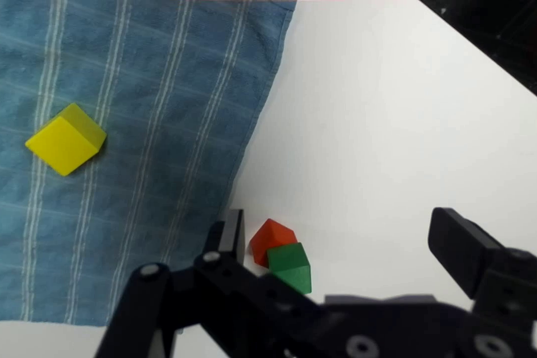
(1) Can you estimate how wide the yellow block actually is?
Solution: 6.6 cm
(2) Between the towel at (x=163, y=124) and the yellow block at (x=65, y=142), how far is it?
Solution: 10.4 cm
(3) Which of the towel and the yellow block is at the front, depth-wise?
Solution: the yellow block
